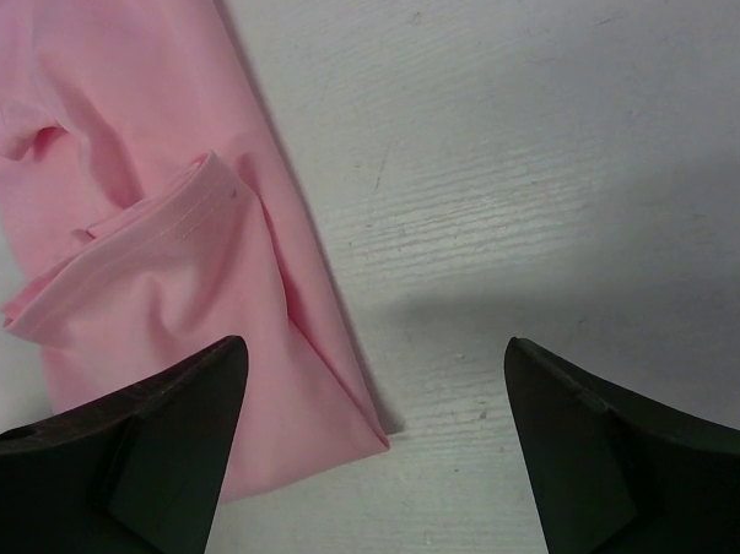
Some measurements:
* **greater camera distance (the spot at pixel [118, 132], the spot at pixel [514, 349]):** The spot at pixel [118, 132].
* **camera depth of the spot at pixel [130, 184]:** 0.26 m.
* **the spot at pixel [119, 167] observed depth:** 0.26 m.
